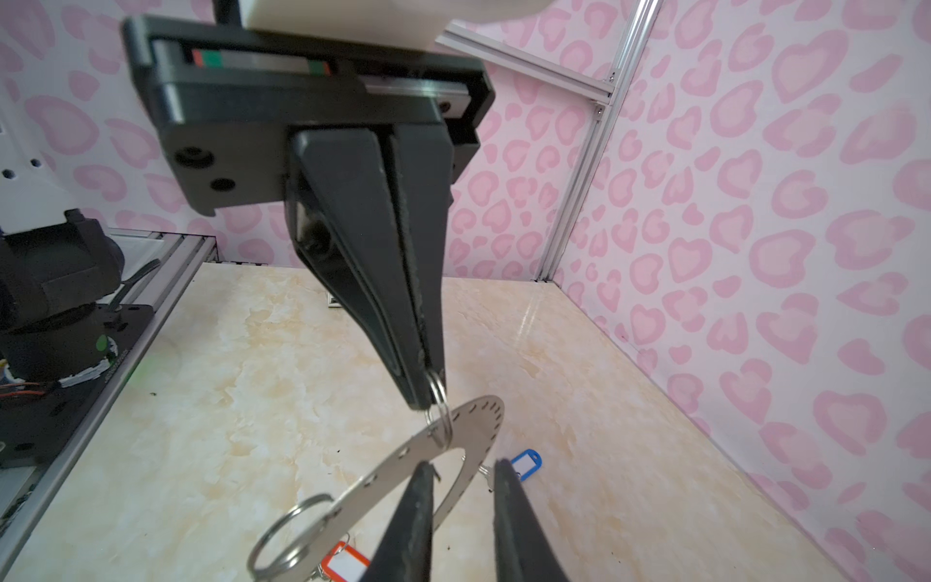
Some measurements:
**With the picture turned half a revolution, where would the gripper lie relative to the blue tag at <527, 464>, left or right?**
right

**If someone said the disc at <478, 418> is farther from the camera than the blue tag at <527, 464>, would they be wrong or right?**
wrong

**In the camera image, with column numbers increasing leftward, does the blue tag at <527, 464> have a smaller or larger column number than the gripper?**
smaller

**Suppose a depth sensor read the disc at <478, 418> as exactly as far away as the blue tag at <527, 464>, and the reading for the blue tag at <527, 464> was accurate. Was the reading for the disc at <478, 418> too low or too high?**
too high

